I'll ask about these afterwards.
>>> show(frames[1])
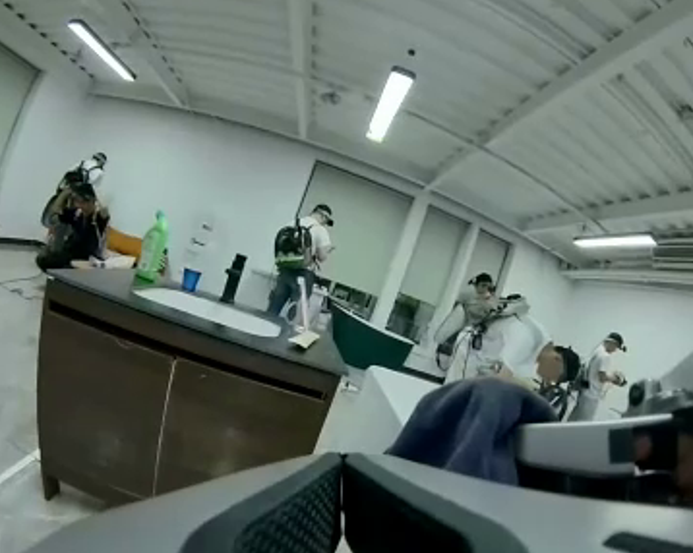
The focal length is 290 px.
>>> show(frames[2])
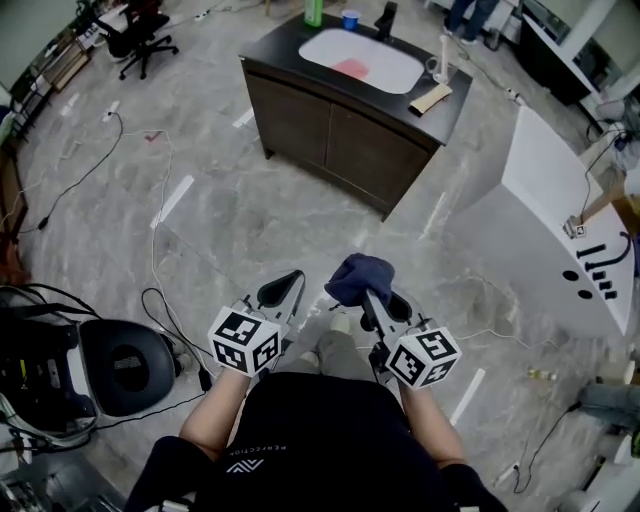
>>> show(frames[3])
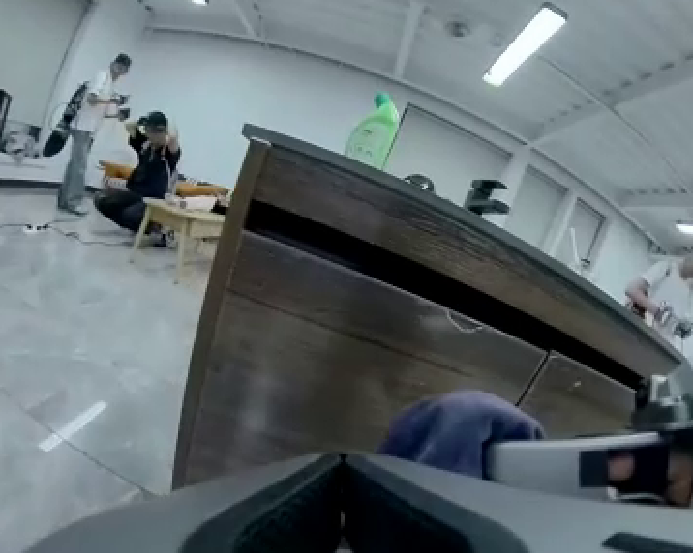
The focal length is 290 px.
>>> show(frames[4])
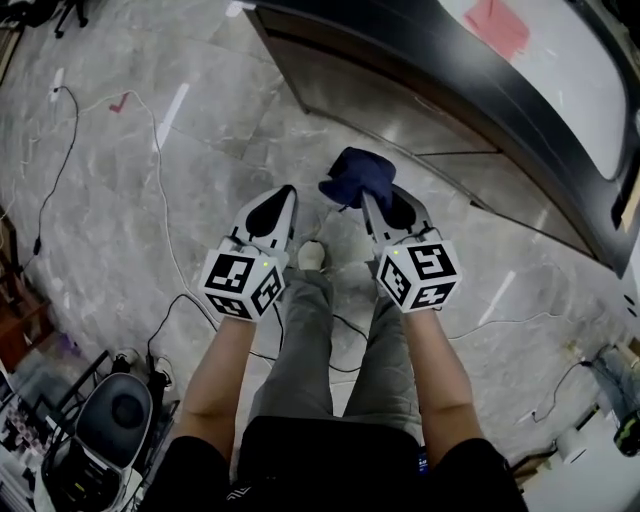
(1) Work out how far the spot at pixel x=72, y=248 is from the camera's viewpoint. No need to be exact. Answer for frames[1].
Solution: The depth is 2.3 metres.
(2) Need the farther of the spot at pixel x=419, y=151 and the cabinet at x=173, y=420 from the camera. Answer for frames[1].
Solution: The spot at pixel x=419, y=151, by depth.
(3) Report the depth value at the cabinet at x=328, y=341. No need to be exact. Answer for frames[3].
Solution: Roughly 0.3 metres from the viewpoint.
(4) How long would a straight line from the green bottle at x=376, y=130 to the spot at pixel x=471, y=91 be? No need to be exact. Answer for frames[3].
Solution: That's roughly 3.7 metres.
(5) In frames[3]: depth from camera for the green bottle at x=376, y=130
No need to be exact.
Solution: Approximately 0.6 metres.
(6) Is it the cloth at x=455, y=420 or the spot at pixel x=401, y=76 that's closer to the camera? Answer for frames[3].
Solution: The cloth at x=455, y=420, I think.
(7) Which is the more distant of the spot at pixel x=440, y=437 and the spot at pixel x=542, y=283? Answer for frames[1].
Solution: It would be the spot at pixel x=542, y=283.
